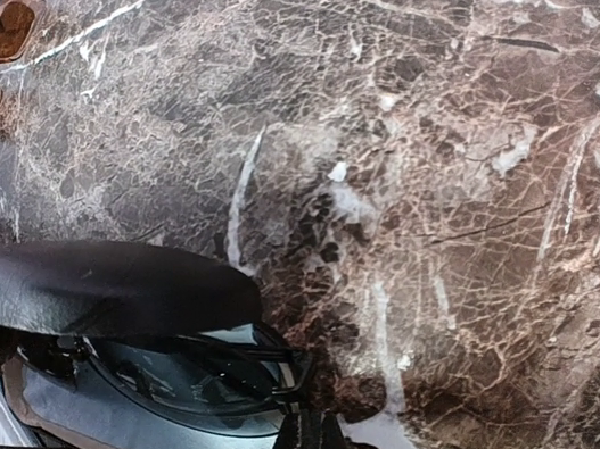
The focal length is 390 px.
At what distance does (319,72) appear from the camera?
11.5 centimetres

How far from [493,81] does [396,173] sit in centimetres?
3.7

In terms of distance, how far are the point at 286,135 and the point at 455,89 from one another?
0.053 meters

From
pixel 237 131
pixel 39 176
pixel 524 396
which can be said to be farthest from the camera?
pixel 39 176

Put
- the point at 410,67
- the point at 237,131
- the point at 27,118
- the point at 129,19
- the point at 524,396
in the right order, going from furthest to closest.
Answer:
the point at 27,118 → the point at 129,19 → the point at 237,131 → the point at 410,67 → the point at 524,396

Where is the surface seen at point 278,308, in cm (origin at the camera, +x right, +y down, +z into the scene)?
(-0.7, 2.5, 11.5)

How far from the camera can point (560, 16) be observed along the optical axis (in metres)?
0.081

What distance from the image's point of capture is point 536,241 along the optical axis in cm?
8.3

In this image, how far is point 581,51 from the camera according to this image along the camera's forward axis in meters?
0.078

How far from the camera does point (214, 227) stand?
0.130 meters

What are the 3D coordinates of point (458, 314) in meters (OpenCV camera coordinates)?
(0.040, 0.022, 0.091)

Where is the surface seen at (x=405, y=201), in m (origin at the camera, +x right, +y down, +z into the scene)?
(0.028, -0.006, 0.100)

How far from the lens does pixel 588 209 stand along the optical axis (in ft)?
0.252

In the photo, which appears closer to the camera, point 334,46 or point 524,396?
point 524,396

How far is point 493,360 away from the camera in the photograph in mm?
85

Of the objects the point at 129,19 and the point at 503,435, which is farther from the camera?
the point at 129,19

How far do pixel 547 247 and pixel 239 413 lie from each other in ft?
0.318

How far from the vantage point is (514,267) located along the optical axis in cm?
8.5

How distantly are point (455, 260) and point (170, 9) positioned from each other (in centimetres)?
16.1

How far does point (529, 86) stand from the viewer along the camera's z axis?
0.280ft

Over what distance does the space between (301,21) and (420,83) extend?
0.162 feet

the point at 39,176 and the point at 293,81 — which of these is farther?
the point at 39,176

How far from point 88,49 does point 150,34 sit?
6.4 cm
